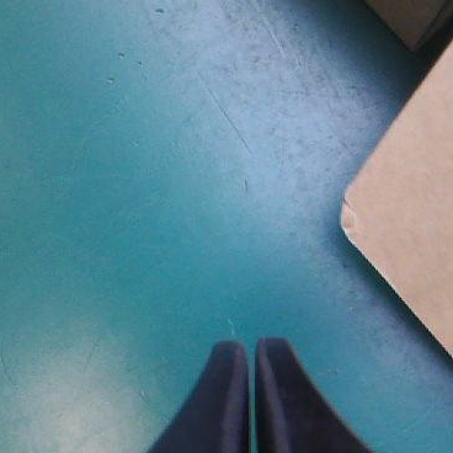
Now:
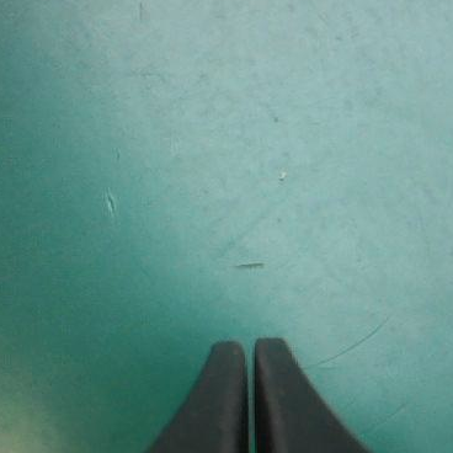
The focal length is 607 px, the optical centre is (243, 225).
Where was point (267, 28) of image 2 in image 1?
[338, 199]
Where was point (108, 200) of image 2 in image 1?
[230, 326]
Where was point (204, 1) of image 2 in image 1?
[292, 179]
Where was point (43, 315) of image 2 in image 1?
hidden
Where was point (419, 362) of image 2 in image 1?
[446, 442]
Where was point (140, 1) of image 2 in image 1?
[247, 181]
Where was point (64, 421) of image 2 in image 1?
out of view
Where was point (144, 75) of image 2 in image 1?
[251, 236]
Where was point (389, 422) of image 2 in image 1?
out of view
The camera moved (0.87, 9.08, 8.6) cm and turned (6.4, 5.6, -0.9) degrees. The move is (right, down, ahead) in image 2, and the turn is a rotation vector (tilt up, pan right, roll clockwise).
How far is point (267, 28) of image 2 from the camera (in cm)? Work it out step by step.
Same point in image 1: (338, 199)
Lens distortion: small
With the camera's turn undone = (338, 199) rotated by (-6.4, -5.6, 0.9) degrees = (278, 268)
Parallax in y = 268 - 28 = 240 px
Pixels from centre = 268 - 225 = 43 px
Depth = (focal length × move down - pixels from centre × move ahead) / parallax = (607 × 9.08 - 43 × 8.6) / 240 = (5511.56 - 369.8) / 240 = 5141.76 / 240 = 21.4 cm
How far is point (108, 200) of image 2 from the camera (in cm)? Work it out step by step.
Same point in image 1: (230, 326)
Lens distortion: small
With the camera's turn undone = (230, 326) rotated by (-6.4, -5.6, 0.9) degrees = (167, 398)
Parallax in y = 398 - 200 = 198 px
Pixels from centre = 398 - 225 = 173 px
Depth = (focal length × move down - pixels from centre × move ahead) / parallax = (607 × 9.08 - 173 × 8.6) / 198 = (5511.56 - 1487.8) / 198 = 4023.76 / 198 = 20.3 cm
